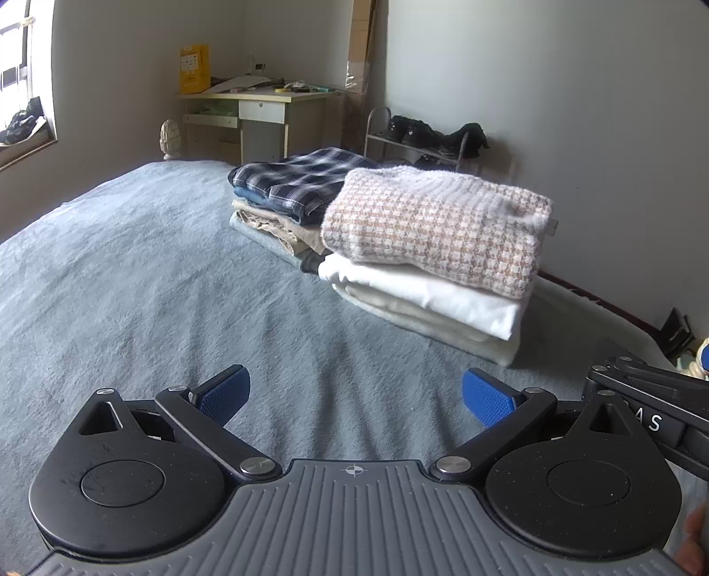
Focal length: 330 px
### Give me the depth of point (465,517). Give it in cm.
4.5cm

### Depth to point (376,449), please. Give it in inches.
13.1in

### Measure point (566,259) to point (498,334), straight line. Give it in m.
1.410m

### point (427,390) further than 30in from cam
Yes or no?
No

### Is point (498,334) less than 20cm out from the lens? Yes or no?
No

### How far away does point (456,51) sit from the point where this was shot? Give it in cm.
115.8cm

